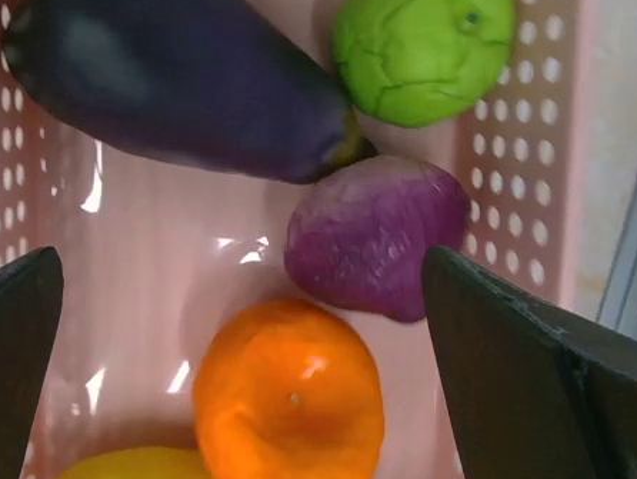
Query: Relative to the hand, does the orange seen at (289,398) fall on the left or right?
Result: Right
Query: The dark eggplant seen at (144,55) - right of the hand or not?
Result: No
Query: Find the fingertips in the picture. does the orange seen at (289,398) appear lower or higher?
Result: Lower
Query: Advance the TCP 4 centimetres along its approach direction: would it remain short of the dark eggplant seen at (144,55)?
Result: Yes
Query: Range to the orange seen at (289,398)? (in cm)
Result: 23.1 centimetres
